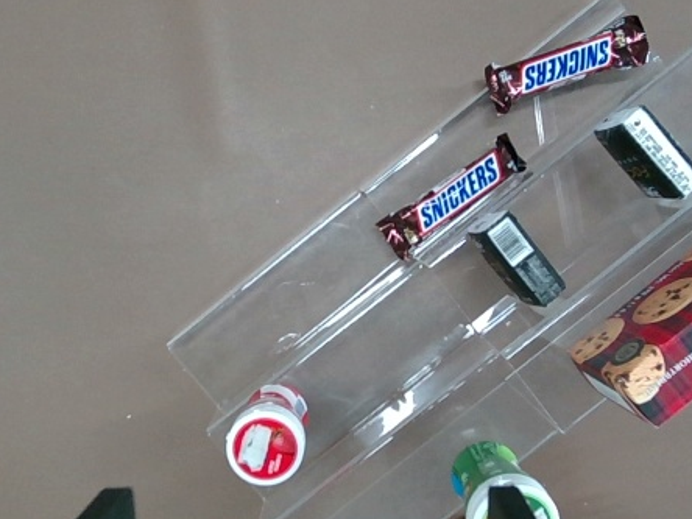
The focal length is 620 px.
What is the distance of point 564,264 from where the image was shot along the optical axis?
588 millimetres

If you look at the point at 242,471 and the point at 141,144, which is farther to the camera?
the point at 141,144

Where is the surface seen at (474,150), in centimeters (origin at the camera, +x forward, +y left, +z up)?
(58.4, -12.1, 10.3)

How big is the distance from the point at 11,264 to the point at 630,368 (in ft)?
1.76

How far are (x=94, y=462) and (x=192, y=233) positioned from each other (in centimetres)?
24.1

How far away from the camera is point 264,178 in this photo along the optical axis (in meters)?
0.59

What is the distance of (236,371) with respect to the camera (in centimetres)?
59.1

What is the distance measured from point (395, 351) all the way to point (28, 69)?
1.404 ft

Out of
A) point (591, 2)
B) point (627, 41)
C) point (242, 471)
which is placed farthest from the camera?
point (591, 2)

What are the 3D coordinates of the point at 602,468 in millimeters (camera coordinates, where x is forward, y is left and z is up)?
(597, -251, -205)

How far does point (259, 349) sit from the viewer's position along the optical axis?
591mm

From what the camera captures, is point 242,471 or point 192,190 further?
point 192,190

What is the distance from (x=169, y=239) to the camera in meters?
0.59

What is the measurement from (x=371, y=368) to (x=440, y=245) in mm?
137

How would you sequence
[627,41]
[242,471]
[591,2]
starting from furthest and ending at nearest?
[591,2] > [627,41] > [242,471]

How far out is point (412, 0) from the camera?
22.90 inches

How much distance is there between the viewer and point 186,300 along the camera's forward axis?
591 mm

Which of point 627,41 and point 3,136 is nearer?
point 627,41

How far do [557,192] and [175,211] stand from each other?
0.36 metres

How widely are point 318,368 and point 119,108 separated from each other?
307mm

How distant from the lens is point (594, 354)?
0.42 meters

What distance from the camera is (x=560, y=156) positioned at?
529 millimetres

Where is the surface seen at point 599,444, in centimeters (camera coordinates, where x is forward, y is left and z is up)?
(59.6, -24.7, -18.2)
